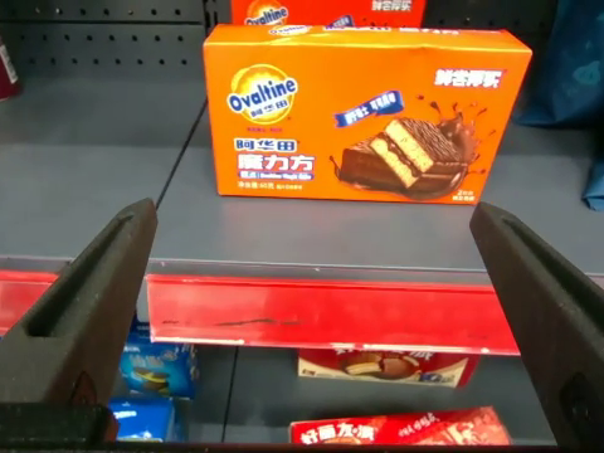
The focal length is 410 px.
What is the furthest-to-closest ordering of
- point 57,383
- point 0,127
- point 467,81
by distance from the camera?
1. point 0,127
2. point 467,81
3. point 57,383

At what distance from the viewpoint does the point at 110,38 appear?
44.1 centimetres

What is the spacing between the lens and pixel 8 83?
1.333ft

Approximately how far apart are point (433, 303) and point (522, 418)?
0.499 meters

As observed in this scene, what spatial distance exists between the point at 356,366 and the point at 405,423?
15.2 centimetres

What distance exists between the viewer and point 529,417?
603 millimetres

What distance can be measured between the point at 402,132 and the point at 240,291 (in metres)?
0.138

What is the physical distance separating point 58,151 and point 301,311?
24.7 centimetres

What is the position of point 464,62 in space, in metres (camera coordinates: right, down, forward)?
(0.091, -0.092, 0.231)

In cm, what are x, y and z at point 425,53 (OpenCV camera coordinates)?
(6.8, -9.6, 22.9)

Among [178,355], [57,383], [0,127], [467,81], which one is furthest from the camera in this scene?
[178,355]

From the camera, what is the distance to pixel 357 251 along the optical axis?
0.813ft

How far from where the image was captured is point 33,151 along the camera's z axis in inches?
12.98

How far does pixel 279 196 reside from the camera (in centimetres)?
28.6

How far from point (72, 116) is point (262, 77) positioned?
0.243 meters

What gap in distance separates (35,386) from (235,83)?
21.1cm

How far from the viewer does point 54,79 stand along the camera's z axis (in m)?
0.453

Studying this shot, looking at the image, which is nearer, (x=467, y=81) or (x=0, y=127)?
(x=467, y=81)

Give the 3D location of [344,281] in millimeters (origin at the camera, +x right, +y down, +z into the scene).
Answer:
(24, 31, 236)

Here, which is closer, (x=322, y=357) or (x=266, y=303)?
(x=266, y=303)

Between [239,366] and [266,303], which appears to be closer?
[266,303]

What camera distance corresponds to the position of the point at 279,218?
27.1cm

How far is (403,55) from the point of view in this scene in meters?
0.230
